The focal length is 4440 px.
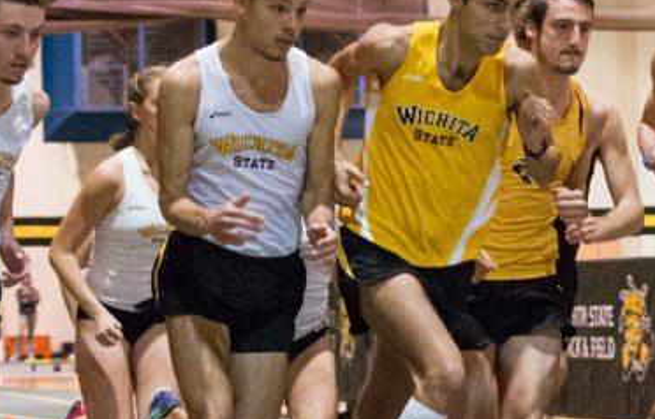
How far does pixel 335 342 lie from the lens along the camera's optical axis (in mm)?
41389

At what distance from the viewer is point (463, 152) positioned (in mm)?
14436

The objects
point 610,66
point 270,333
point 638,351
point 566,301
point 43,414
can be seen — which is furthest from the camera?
point 610,66

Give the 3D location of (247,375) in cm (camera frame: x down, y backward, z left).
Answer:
(51, -1350, 24)

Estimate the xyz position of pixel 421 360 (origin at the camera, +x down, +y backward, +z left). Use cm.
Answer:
(47, -1399, -30)

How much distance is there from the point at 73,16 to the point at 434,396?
24020 mm

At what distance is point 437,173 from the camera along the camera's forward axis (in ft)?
47.3

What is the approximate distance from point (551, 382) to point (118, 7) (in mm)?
22186

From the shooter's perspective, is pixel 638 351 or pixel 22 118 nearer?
pixel 22 118

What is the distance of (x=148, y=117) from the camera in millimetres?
18347

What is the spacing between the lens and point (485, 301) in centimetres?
1558

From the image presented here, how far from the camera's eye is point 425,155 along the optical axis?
14.4 meters

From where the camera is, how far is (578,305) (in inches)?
1323

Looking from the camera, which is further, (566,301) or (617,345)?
(617,345)

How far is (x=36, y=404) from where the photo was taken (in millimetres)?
50231

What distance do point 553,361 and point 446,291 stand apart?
76cm

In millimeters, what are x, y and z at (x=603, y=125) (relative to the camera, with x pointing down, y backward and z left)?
(-314, -16678, -1035)

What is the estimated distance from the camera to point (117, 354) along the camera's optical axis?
18.8 metres

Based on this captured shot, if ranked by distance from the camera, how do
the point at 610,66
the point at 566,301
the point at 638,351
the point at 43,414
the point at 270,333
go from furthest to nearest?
the point at 610,66 → the point at 43,414 → the point at 638,351 → the point at 566,301 → the point at 270,333

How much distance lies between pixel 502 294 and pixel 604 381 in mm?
17139

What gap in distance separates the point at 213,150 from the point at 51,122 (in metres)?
65.0

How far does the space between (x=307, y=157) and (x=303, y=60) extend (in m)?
0.30

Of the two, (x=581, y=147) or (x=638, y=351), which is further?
(x=638, y=351)
